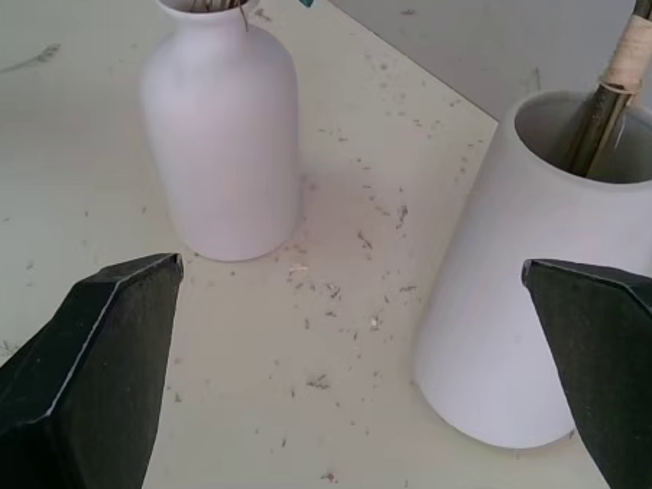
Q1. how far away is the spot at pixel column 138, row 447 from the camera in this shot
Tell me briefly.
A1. Looks like 79 mm.

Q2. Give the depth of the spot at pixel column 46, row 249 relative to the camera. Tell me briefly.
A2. 323 mm from the camera.

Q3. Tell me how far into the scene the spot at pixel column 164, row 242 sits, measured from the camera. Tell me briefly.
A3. It's 331 mm away.

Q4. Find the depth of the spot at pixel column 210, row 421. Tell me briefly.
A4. That's 261 mm.

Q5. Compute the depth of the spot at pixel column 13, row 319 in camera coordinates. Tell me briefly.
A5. It's roughly 292 mm from the lens.

